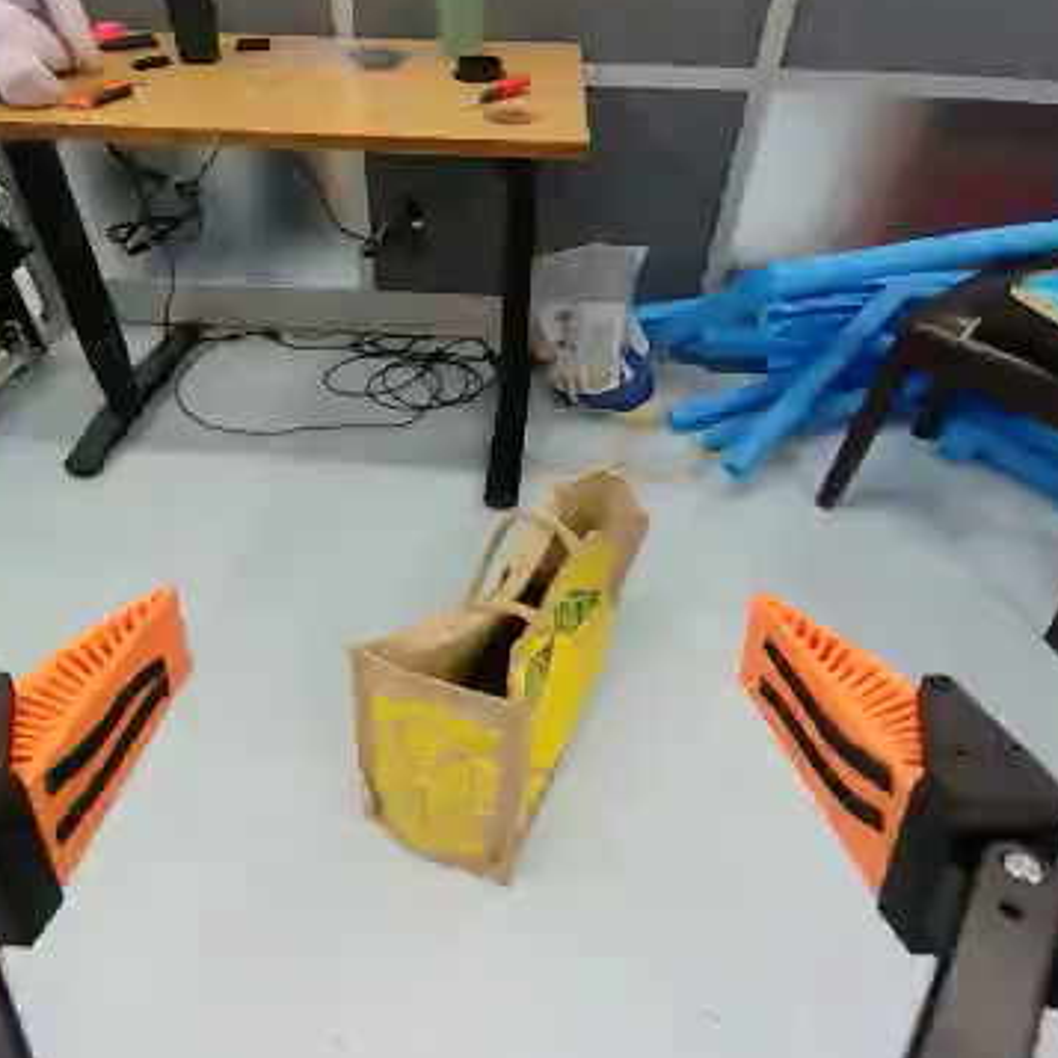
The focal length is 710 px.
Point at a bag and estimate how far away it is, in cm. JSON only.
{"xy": [472, 694], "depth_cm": 73.3}
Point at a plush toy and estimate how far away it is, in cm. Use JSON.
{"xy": [10, 28], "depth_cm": 99.4}
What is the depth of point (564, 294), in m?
1.568
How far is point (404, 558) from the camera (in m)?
1.317
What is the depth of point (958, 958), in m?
0.092
